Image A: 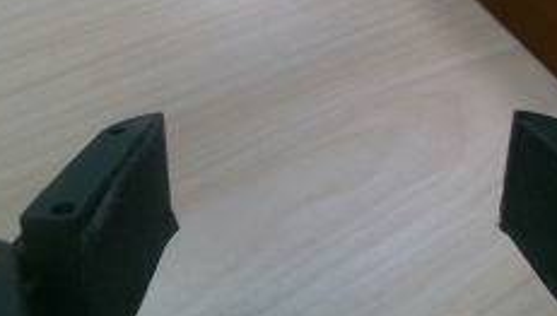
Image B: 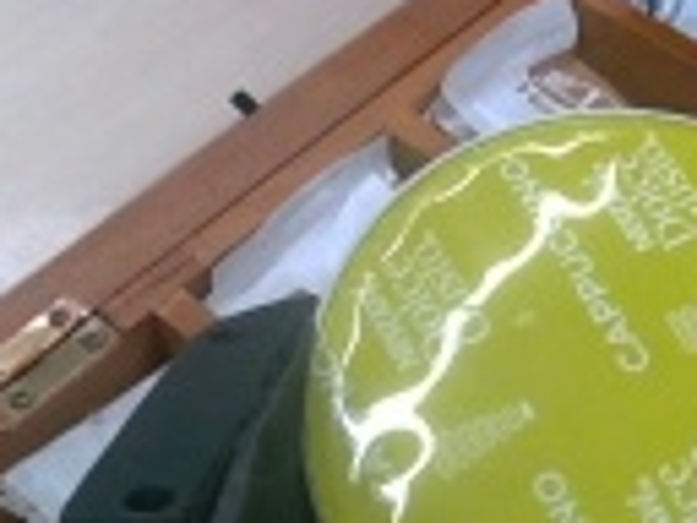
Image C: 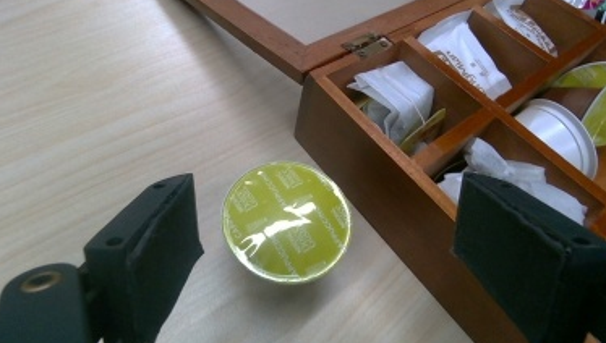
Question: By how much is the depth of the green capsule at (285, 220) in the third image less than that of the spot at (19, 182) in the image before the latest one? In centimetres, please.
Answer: 16.2 centimetres

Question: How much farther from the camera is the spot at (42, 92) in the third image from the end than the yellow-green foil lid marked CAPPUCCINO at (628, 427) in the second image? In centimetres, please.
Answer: 10.1 centimetres

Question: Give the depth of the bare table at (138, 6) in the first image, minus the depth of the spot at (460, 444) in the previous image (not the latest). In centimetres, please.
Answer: 12.1 centimetres

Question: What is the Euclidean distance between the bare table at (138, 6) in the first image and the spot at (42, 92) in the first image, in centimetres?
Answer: About 5.2 centimetres

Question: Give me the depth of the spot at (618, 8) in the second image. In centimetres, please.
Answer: About 27.6 centimetres

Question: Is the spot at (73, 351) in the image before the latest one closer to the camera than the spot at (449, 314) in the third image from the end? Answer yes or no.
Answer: No

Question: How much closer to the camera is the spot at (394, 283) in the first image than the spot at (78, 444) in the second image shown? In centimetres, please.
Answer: 5.9 centimetres

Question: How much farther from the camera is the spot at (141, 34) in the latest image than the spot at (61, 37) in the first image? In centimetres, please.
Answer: 3.5 centimetres

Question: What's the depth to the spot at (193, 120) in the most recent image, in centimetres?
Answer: About 20.4 centimetres

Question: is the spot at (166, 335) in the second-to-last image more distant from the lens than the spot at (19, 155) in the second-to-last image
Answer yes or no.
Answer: No

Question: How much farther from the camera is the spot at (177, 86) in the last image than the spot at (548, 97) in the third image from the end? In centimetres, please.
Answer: 3.0 centimetres

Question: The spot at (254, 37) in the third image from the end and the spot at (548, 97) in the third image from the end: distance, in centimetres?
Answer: About 11.1 centimetres

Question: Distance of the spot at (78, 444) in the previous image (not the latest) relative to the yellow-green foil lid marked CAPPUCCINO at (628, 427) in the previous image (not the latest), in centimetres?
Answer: About 14.4 centimetres

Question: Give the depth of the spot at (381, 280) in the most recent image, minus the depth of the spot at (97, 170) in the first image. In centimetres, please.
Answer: 9.4 centimetres

